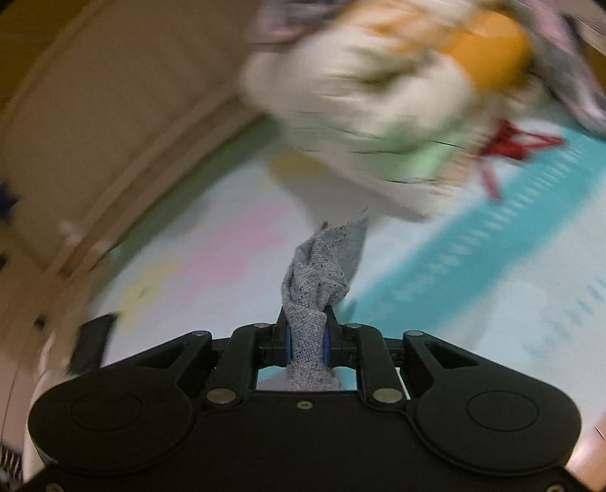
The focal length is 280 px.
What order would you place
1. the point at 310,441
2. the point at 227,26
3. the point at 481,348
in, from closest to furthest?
the point at 310,441, the point at 481,348, the point at 227,26

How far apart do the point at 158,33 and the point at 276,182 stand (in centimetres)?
88.3

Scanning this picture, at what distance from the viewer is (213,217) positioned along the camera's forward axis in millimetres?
722

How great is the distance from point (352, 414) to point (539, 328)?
236mm

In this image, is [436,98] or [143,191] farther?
[143,191]

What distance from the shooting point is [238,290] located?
1.498 ft

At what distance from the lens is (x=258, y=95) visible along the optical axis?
459 millimetres

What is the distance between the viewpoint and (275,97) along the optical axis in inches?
14.88

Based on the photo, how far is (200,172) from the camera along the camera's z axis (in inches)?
42.89

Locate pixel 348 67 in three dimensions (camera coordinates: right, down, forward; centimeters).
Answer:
(4.0, -18.5, 23.6)

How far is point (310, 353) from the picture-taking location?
124 millimetres

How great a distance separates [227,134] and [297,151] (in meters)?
0.507

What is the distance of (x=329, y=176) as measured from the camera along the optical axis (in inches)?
20.67

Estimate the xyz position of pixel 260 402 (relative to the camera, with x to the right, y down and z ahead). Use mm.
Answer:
(-11, 33, 57)

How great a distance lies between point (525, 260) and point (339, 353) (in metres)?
0.250

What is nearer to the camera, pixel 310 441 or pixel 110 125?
pixel 310 441

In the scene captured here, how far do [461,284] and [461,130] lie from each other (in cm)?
19.4

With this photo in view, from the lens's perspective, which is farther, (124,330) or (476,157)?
(124,330)

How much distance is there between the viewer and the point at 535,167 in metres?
0.272

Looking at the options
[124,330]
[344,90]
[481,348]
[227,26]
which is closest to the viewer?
[481,348]

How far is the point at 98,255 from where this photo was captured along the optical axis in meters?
1.130

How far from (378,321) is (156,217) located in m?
1.089

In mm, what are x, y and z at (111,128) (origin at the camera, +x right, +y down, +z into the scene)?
(-829, -528, 901)
